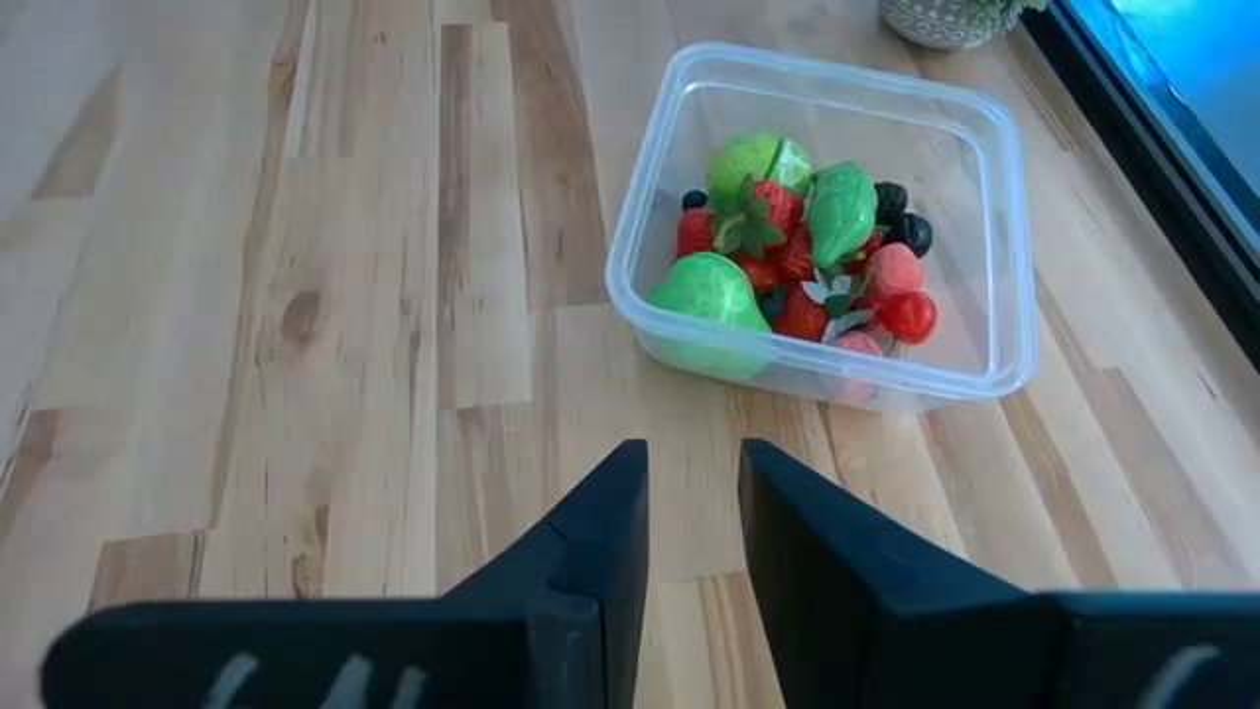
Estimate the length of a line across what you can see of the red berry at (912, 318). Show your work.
True span ≈ 2.6 cm
Edges: (879, 318), (936, 318)
Apparent span = 936 - 879 = 57 px
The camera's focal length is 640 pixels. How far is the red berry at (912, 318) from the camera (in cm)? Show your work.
Depth = focal length · true span / apparent span = 640 · 2.6 / 57 = 29.2 cm
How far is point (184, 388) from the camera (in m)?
0.281
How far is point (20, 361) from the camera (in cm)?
28.1
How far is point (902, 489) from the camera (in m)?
0.283
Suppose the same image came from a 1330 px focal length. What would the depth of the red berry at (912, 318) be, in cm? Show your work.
Depth = focal length · true span / apparent span = 1330 · 2.6 / 57 = 60.7 cm
